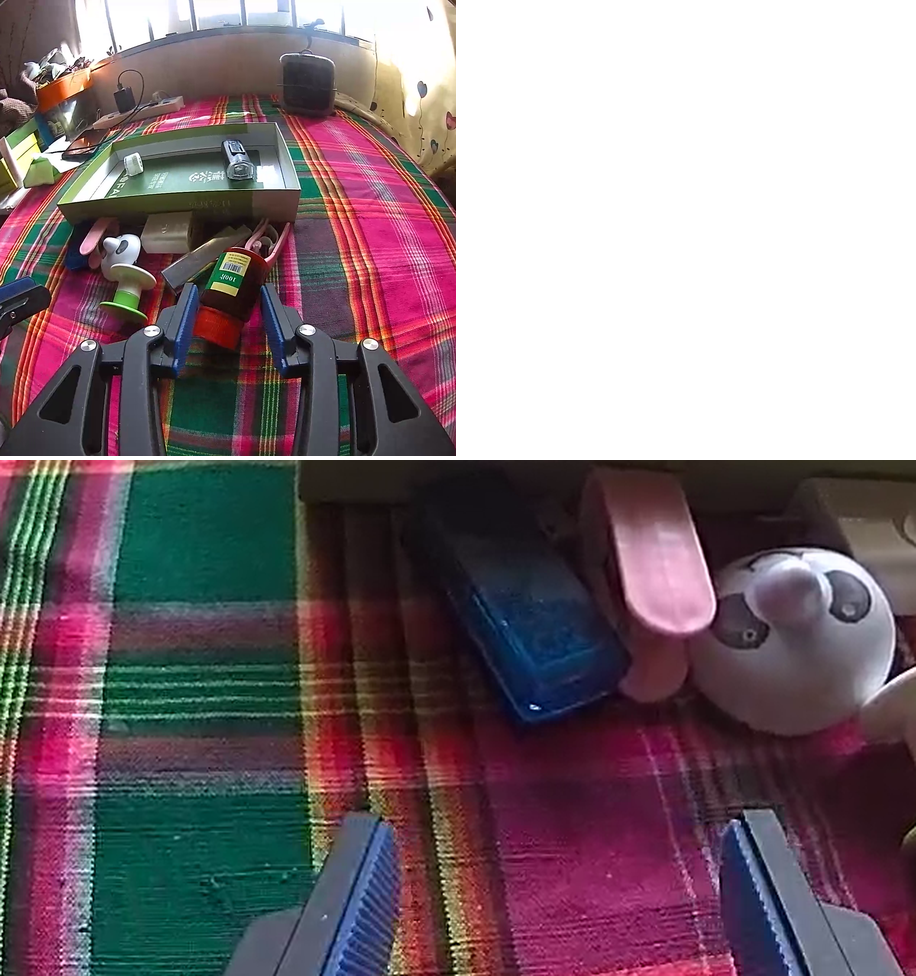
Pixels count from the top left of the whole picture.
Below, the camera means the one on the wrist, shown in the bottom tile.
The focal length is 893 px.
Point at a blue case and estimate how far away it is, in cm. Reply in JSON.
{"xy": [522, 606], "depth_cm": 16.0}
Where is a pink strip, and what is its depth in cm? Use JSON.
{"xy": [659, 571], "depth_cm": 16.4}
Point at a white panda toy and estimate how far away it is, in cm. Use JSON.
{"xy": [796, 636], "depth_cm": 16.7}
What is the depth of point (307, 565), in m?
0.172
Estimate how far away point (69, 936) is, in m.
0.116
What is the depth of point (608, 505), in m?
0.173
